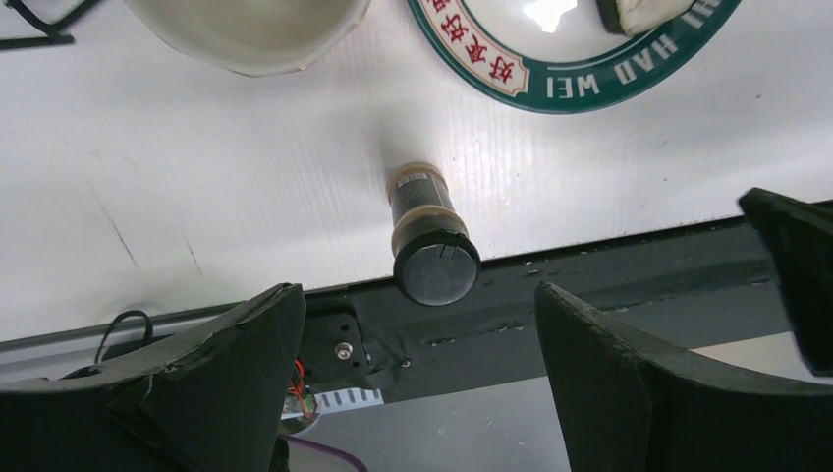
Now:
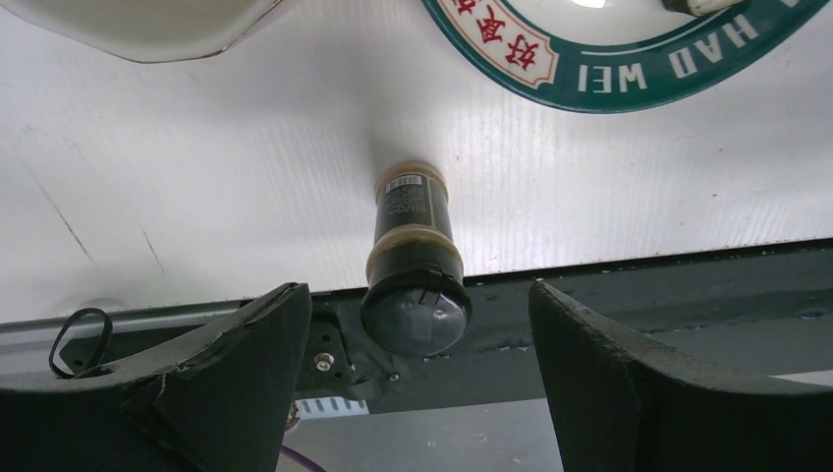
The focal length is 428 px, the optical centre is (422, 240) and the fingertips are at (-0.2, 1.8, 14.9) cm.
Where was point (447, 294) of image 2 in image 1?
[461, 247]
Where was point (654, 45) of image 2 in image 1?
[602, 60]
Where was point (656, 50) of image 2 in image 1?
[604, 64]
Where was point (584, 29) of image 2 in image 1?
[549, 50]
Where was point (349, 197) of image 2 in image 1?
[364, 196]
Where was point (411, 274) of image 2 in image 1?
[431, 235]
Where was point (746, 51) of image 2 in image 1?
[670, 61]
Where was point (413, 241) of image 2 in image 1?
[428, 214]
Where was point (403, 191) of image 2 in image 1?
[413, 184]
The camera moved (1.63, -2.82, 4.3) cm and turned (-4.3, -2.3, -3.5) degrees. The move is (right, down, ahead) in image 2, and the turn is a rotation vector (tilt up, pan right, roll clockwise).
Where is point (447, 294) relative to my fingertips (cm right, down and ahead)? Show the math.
Match in image 1: (461, 247)
Lens distortion: small
With the camera's turn undone = (461, 247) rotated by (4.3, 2.3, 3.5) degrees = (479, 218)
Parallax in y = 218 - 294 = -76 px
Pixels from centre = 218 - 240 = -22 px
Depth = (focal length * move down - pixels from centre * move ahead) / parallax = (428 * (-2.82) - (-22) * 4.3) / (-76) = (-1206.96 - (-94.6)) / (-76) = -1112.36 / (-76) = 14.6 cm
Right of the camera = (x - centre x) * depth / focal length = (447 - 422) * 14.6 / 428 = 0.9 cm
Down from the camera = (y - centre y) * depth / focal length = (294 - 240) * 14.6 / 428 = 1.8 cm
From the fingertips = (right, down, depth) - fingertips = (0.9, 1.8, 14.6) - (-0.2, 1.8, 14.9) = (1.1, 0.0, -0.3) cm
Would closing now pinch that exact spot? yes
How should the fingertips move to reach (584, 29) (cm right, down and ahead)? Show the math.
Match in image 1: (549, 50)
Lens distortion: small
With the camera's turn undone = (549, 50) rotated by (4.3, 2.3, 3.5) degrees = (586, 16)
Parallax in y = 16 - 29 = -13 px
Pixels from centre = 16 - 240 = -224 px
Depth = (focal length * move down - pixels from centre * move ahead) / parallax = (428 * (-2.82) - (-224) * 4.3) / (-13) = (-1206.96 - (-963.2)) / (-13) = -243.76 / (-13) = 18.8 cm
Right of the camera ≈ 7.2 cm
Down from the camera ≈ -9.4 cm
From the fingertips = (right, down, depth) - fingertips = (7.2, -9.4, 18.8) - (-0.2, 1.8, 14.9) = (7.4, -11.2, 3.9) cm
Would closing now pinch that exact spot? no
